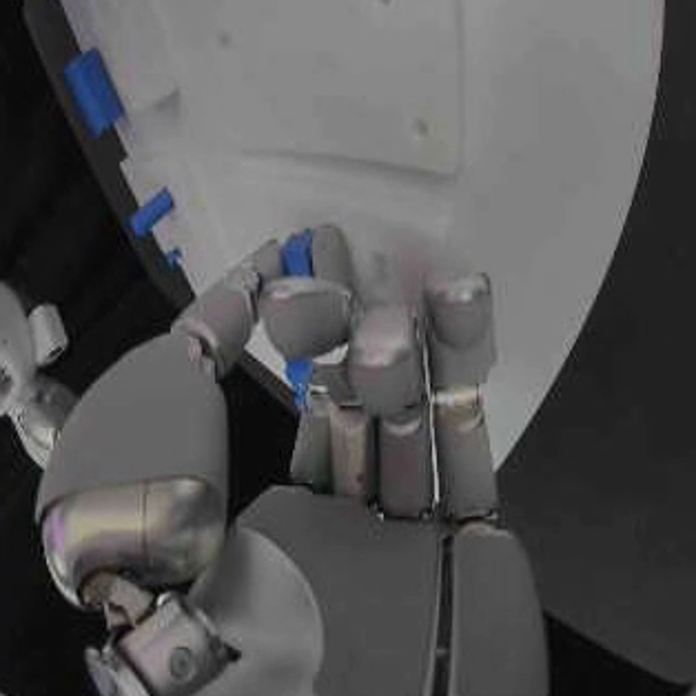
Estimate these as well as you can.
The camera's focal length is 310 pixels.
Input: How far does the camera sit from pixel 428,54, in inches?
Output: 2.5 in.
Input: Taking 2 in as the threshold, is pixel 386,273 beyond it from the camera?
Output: Yes.
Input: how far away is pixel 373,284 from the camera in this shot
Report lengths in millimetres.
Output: 132 mm.
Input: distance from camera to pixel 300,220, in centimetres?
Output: 13.6 cm.
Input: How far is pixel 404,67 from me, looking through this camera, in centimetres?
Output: 6.9 cm.
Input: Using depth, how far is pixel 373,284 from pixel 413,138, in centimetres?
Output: 5.8 cm.
